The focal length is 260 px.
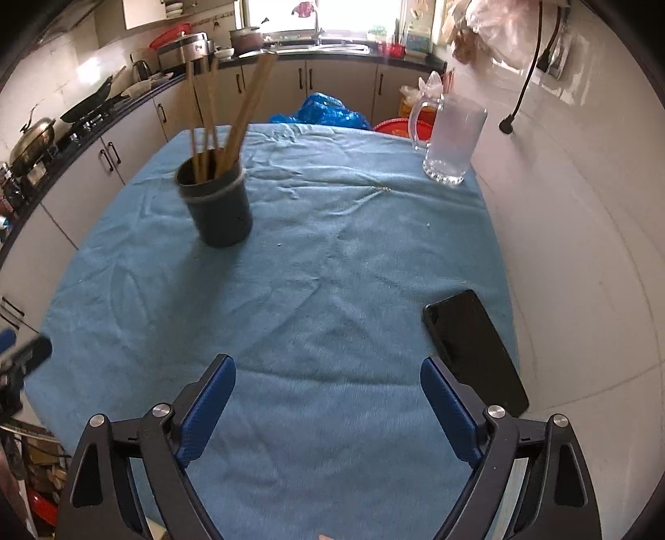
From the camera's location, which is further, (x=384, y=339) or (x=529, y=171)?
(x=529, y=171)

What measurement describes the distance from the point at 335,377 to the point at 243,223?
20.6cm

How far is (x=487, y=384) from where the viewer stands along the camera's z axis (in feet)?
0.694

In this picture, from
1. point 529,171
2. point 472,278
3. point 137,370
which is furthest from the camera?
point 529,171

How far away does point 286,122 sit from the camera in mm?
727

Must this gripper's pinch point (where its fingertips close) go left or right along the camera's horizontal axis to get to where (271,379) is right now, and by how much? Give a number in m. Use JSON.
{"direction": "left", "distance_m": 0.054}

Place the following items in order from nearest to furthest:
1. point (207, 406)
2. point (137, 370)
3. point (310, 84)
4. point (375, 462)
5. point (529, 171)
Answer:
1. point (207, 406)
2. point (375, 462)
3. point (137, 370)
4. point (529, 171)
5. point (310, 84)

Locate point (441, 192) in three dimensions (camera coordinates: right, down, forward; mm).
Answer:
(187, -156, 370)

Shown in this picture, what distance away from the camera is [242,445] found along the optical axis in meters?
0.189

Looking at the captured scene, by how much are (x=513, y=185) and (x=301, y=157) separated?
473 millimetres

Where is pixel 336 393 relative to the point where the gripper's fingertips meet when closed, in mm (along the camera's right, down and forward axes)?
(6, 61, 90)

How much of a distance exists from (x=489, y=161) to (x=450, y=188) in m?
0.345

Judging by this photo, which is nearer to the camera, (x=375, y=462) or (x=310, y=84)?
(x=375, y=462)

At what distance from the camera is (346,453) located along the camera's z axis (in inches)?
7.49

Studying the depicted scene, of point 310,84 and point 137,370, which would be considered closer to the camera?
point 137,370

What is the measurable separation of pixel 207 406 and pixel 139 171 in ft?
1.914

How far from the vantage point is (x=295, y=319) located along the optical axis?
256 mm

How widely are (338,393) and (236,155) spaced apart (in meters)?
0.261

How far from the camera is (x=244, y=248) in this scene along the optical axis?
0.988ft

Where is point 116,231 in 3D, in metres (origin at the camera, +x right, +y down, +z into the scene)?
(-0.361, -0.096, 0.318)

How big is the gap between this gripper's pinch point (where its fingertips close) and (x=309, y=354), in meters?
0.114

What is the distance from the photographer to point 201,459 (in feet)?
0.579

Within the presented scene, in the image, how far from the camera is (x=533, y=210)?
1.210ft

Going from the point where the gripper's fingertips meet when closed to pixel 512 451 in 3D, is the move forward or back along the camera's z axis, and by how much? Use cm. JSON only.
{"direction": "back", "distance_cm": 8.2}

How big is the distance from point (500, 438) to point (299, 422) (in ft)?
0.609

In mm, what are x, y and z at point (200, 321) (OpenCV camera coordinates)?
(-138, 37, 251)

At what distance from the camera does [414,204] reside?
350 millimetres
